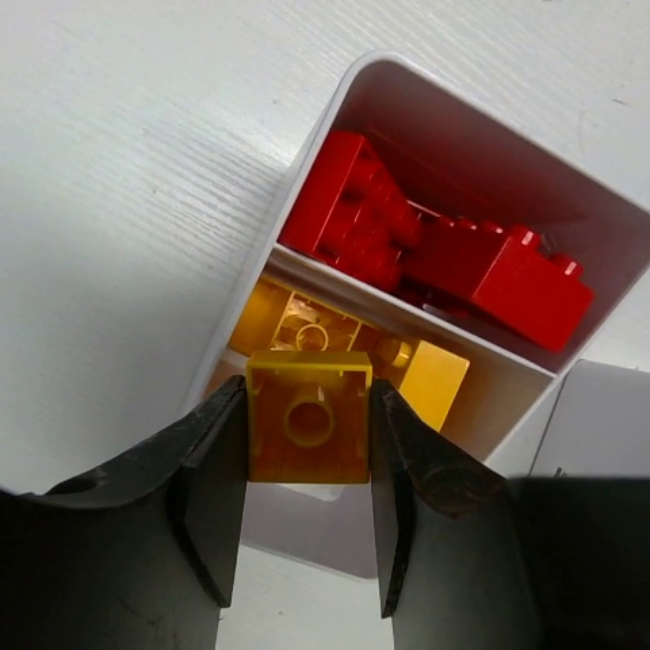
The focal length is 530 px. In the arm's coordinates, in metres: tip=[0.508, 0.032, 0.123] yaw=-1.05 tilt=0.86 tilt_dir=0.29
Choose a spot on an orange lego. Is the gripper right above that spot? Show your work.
Orange lego: pixel (308, 398)
Spot straight below the gripper: (310, 389)
Error right in the picture ~ -0.005 m
Error up in the picture ~ 0.002 m
Picture right, in the arm's axes = (cos(yaw), sin(yaw)) = (cos(-1.05), sin(-1.05)) = (0.498, -0.867)
Picture up, in the arm's axes = (-sin(yaw), cos(yaw)) = (0.867, 0.498)
Move = error right * picture right + error up * picture up = -0.005 * (0.498, -0.867) + 0.002 * (0.867, 0.498) = (-0.001, 0.005) m
New position = tip + move = (0.508, 0.032) + (-0.001, 0.005) = (0.507, 0.037) m
Length of the move = sqrt((-0.001)**2 + 0.005**2) = 0.005 m
Lined up (within 0.02 m)? 0.005 < 0.02, so yes
